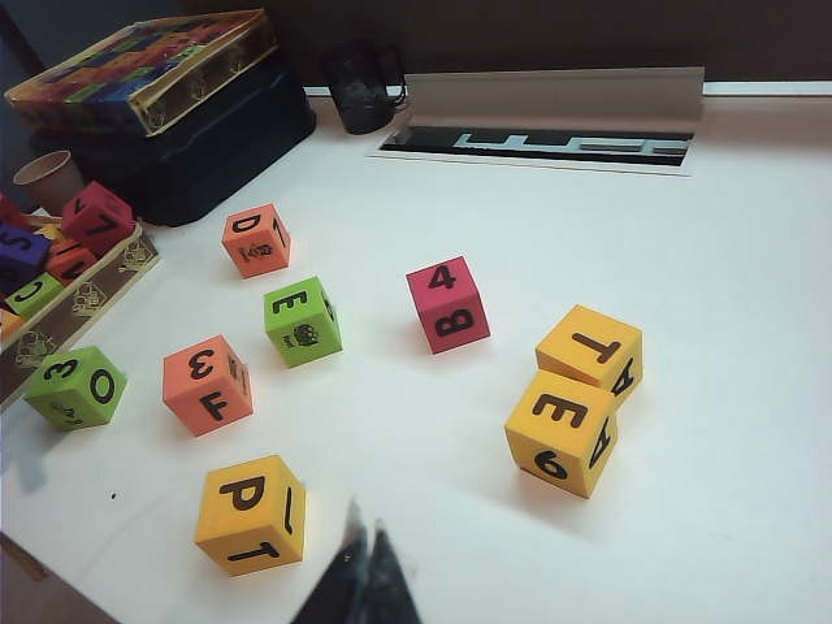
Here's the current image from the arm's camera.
<question>How wide does the hand have to open to take the green cube?</question>
<answer>Approximately 0.077 m</answer>
<question>Which of these is closer to the viewer: the black mug or the green cube?</question>
<answer>The green cube</answer>
<question>Distance between the black mug @ column 362, row 86 and the green cube @ column 76, row 386 please</question>
<answer>Approximately 0.507 m</answer>
<question>Estimate the camera's range to the dark box.</question>
<answer>Approximately 0.730 m</answer>
